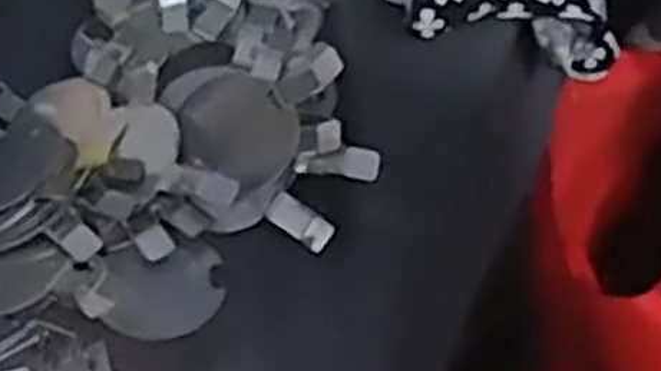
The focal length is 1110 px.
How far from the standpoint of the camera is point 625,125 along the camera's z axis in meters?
0.86

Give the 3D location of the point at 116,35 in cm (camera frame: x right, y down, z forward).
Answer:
(-10.5, -7.4, 54.1)

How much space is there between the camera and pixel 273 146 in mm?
487

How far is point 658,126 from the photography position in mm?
853

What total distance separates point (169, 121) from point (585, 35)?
0.779ft

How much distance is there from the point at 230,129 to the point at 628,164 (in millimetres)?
464

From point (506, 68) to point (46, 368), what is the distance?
0.967 feet

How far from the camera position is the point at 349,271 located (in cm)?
46.4

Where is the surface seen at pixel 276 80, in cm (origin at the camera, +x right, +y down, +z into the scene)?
(-2.4, -4.7, 49.5)

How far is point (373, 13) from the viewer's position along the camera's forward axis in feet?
1.94

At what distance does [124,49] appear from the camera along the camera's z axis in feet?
1.77

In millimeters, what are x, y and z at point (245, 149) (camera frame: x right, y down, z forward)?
(-37, -16, 488)

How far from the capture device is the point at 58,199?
1.538 feet

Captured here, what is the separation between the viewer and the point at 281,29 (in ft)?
1.69

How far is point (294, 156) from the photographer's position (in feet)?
1.60
